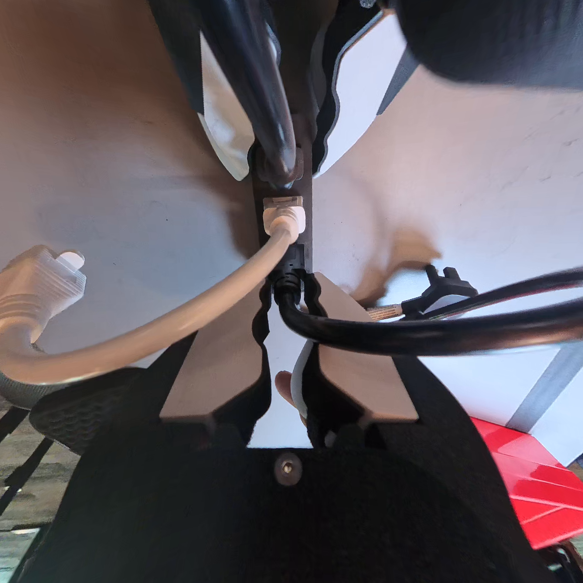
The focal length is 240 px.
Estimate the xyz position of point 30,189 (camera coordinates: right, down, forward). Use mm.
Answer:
(-181, -71, 170)

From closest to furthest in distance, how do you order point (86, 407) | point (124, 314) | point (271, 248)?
point (271, 248)
point (124, 314)
point (86, 407)

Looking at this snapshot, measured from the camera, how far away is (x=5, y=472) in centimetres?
171.2

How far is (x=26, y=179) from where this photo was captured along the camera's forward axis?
0.166 meters

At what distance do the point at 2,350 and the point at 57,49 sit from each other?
0.549 feet

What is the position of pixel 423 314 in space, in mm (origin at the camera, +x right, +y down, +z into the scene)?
(108, 19, 199)

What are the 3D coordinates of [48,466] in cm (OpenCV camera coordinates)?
(-169.9, 122.0, 170.8)

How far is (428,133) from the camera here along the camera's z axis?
16.5 centimetres

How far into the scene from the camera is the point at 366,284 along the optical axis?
0.226m

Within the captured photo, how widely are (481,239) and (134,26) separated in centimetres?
27.6

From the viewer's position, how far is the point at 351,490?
0.046 m

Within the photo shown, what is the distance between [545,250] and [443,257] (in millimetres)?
92

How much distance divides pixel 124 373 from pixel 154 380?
0.799ft

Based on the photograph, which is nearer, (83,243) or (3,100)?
(3,100)

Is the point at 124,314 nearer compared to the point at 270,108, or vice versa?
the point at 270,108

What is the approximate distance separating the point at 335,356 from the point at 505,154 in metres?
0.206

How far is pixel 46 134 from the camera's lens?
154 mm

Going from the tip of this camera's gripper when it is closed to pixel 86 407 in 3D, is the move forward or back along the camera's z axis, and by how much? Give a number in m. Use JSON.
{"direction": "forward", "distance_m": 0.119}

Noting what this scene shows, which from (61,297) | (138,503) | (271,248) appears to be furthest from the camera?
(61,297)

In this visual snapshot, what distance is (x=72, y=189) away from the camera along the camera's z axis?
0.171 m

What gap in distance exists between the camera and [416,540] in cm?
4.0

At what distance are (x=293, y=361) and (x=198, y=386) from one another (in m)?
0.213

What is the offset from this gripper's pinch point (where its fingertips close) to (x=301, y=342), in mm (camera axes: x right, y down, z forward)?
(11, 63, 116)

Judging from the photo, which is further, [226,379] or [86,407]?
[86,407]

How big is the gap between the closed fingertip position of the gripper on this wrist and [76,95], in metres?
0.167

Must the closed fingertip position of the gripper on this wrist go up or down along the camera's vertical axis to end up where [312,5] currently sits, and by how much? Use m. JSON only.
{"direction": "up", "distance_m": 0.145}

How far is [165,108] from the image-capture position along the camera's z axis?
0.495 feet
